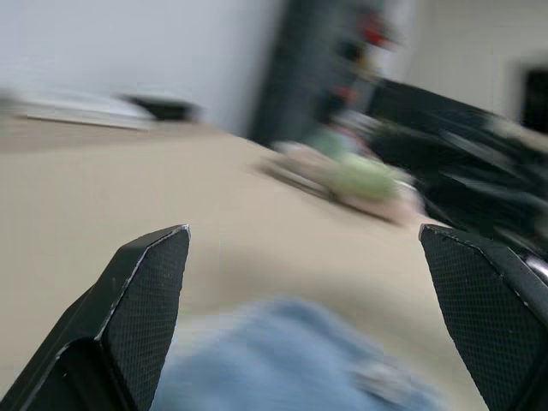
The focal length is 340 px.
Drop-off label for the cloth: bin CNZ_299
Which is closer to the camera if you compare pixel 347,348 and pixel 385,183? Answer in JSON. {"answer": "pixel 347,348"}
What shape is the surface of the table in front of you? The tabletop is flat.
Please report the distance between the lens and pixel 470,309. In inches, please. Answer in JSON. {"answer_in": 3.0}
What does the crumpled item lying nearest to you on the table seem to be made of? It seems to be made of soft fabric.
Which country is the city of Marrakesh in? Morocco
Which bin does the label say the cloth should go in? The label says the cloth should go in bin CNZ_299.
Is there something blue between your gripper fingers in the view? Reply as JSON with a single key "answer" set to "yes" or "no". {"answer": "yes"}
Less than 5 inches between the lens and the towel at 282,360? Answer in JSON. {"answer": false}
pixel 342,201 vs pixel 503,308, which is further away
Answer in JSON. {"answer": "pixel 342,201"}
